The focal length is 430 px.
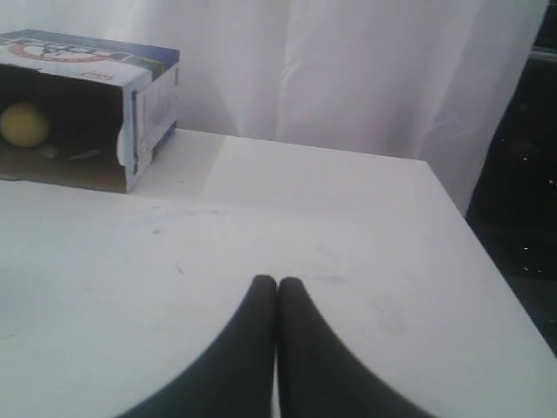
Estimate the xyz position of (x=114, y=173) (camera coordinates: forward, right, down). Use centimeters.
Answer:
(51.1, -19.4, -2.1)

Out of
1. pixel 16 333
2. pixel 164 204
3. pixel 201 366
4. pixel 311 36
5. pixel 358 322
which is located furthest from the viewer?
pixel 311 36

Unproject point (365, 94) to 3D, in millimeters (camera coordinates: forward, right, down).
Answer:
(777, 158, -175)

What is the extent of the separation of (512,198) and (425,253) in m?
1.39

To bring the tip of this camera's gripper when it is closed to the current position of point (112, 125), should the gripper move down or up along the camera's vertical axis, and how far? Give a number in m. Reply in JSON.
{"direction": "up", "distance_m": 0.105}

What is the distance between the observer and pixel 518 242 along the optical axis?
1704 millimetres

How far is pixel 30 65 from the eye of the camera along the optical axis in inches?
18.62

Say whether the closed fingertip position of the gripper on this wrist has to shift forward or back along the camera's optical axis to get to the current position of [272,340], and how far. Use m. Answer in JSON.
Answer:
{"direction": "back", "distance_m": 0.029}

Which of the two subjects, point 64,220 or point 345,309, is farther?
point 64,220

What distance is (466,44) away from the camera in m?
0.73

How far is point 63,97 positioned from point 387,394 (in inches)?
26.64

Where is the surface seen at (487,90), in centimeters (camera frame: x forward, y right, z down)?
(76.5, 37.1, -17.9)

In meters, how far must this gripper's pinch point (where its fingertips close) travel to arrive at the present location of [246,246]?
0.35

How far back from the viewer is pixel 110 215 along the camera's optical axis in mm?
481

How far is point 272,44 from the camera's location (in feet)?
2.43

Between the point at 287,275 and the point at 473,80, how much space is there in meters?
0.55

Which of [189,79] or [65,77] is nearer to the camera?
[65,77]

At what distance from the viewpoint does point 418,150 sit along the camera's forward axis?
82.3 cm

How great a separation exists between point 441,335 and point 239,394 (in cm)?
36.9

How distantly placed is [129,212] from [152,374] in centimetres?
22.1

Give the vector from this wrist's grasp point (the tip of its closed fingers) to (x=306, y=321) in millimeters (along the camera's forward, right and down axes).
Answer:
(-30, 7, -5)

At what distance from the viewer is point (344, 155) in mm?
726

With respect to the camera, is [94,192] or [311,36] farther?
[311,36]

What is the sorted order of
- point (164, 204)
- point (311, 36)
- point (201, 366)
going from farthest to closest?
point (311, 36)
point (164, 204)
point (201, 366)

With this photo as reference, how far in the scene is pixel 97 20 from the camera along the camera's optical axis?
0.74 m

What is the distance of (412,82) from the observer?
0.77 meters

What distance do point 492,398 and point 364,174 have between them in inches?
15.02
